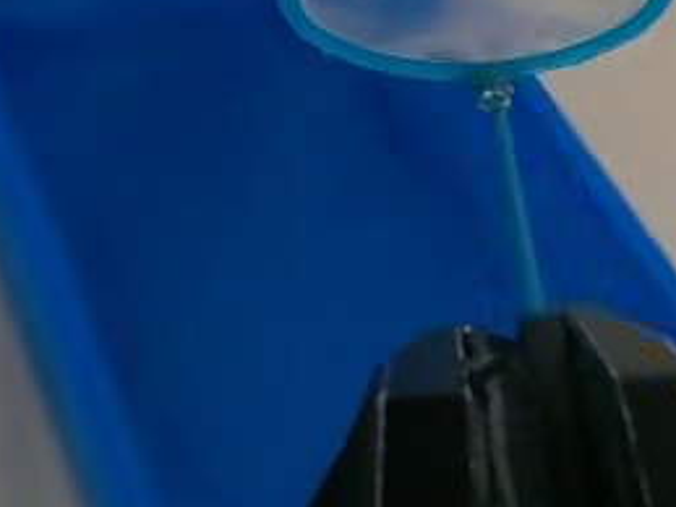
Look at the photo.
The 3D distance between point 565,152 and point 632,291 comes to 0.05 m.
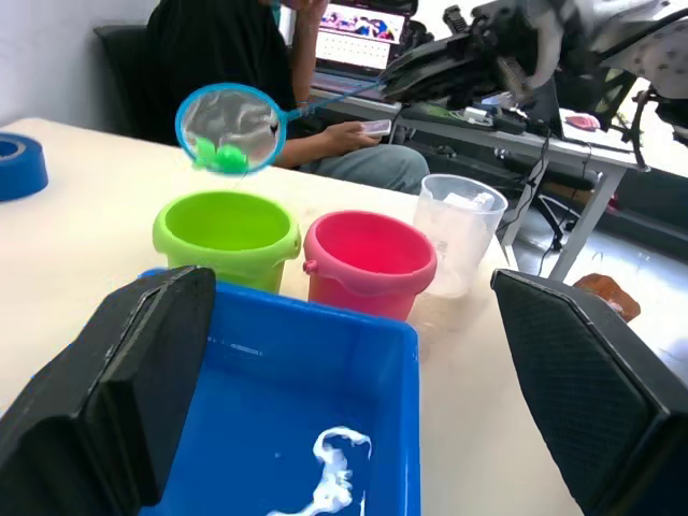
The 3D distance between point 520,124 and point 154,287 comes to 1.16 m.
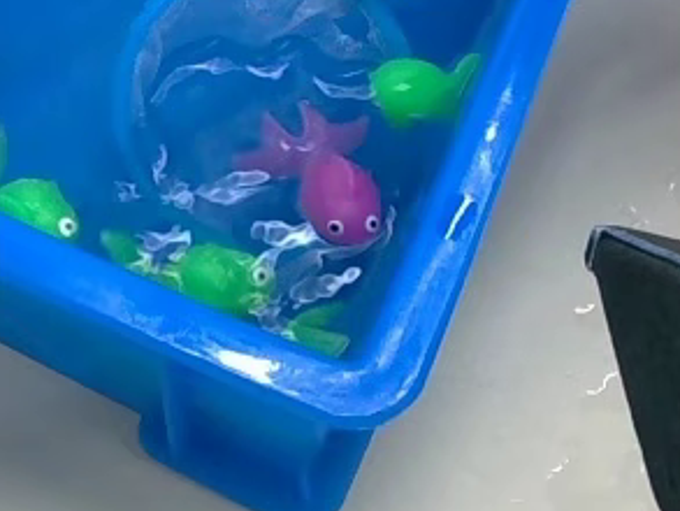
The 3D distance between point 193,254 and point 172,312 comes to 0.06 m.
